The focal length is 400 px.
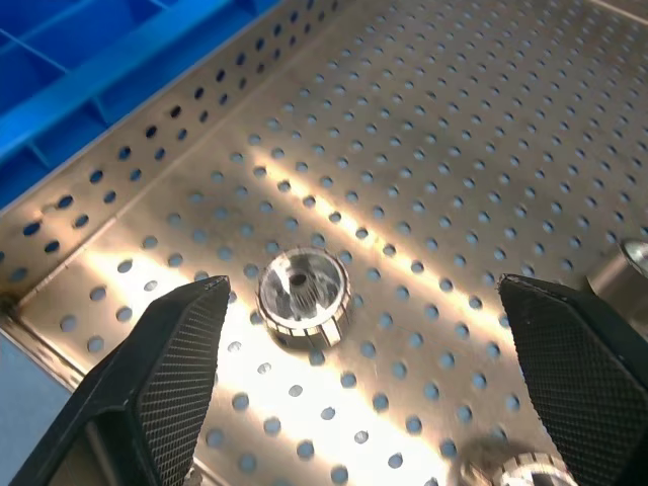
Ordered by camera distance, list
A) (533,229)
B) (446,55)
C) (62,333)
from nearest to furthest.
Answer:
(62,333), (533,229), (446,55)

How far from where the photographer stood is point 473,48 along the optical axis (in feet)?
0.98

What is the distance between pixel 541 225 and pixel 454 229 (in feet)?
0.18

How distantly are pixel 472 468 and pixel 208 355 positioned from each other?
0.14 m

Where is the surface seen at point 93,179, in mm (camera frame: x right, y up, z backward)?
(-106, 30, -187)

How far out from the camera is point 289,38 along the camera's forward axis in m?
0.26

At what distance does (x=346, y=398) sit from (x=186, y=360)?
11.8 centimetres

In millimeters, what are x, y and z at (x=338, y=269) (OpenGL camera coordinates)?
(9, -12, -184)

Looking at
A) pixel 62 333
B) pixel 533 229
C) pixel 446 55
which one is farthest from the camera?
pixel 446 55

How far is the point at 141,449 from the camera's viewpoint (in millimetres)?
59

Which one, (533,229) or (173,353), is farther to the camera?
(533,229)

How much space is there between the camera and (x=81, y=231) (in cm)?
19.4

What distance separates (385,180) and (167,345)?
185 millimetres

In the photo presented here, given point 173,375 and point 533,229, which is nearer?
point 173,375

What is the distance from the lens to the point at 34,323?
0.587 ft

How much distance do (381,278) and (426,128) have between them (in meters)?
0.11

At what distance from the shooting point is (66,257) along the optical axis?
19.4 cm

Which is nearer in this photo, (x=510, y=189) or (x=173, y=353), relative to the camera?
(x=173, y=353)

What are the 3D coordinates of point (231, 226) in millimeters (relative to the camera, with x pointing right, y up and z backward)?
(-46, 9, -211)

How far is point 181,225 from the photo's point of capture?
20.8cm

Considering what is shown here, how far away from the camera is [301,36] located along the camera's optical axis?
26.8cm

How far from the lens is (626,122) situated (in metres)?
0.28

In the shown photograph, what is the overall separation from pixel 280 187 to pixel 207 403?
0.15 m
